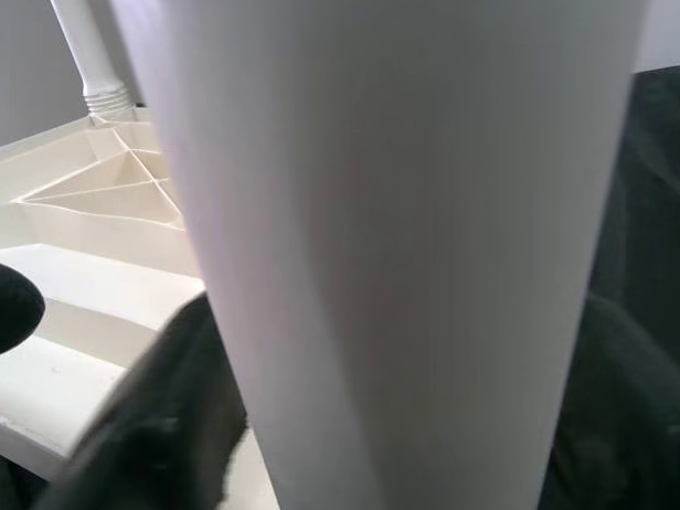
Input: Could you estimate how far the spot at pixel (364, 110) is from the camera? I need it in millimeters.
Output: approx. 45mm
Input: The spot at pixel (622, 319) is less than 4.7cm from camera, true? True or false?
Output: false
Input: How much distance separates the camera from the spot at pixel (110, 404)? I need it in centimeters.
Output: approx. 6.1cm
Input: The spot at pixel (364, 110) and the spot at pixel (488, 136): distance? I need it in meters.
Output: approx. 0.014m
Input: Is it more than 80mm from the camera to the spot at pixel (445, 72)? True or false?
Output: false
